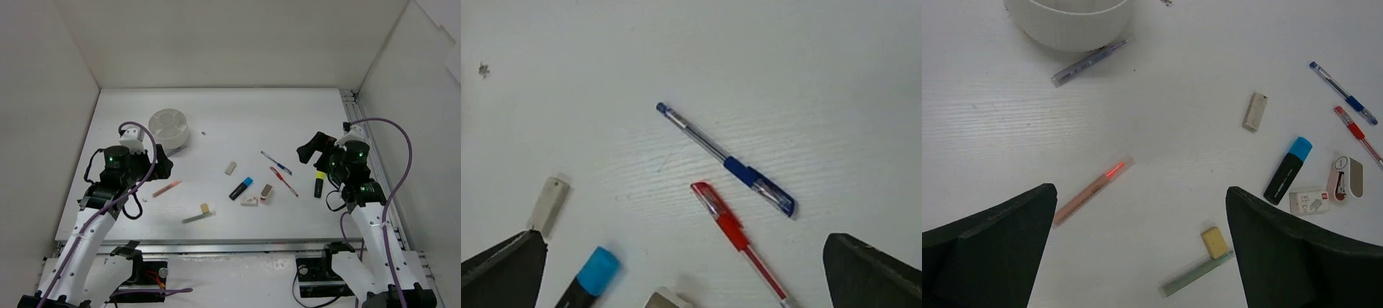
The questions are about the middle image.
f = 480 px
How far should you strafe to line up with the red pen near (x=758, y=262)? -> 2.1 inches right
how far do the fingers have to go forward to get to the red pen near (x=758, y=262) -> 3.7 inches
